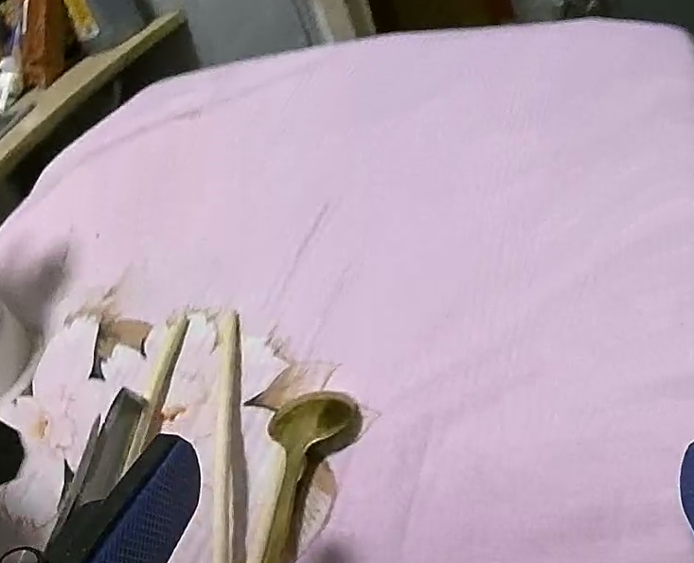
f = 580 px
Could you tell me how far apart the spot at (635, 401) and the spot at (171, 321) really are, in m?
0.179 meters
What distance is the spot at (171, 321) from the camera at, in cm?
23.7 centimeters
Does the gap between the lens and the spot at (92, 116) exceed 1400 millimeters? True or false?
false
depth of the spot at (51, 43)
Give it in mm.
708 millimeters
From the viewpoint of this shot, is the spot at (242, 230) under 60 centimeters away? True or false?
true
